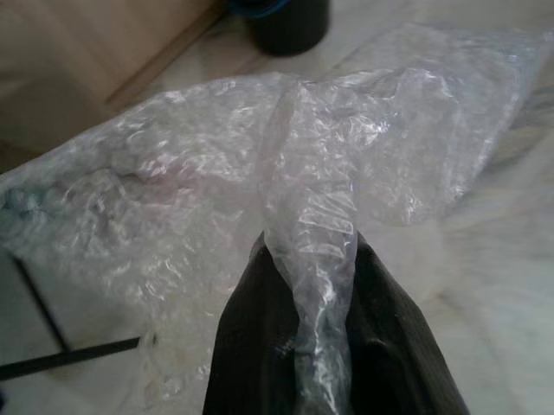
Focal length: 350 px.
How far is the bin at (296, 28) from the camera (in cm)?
91.6
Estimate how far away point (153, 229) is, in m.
0.136
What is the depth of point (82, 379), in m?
0.826
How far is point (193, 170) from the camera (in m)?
0.128
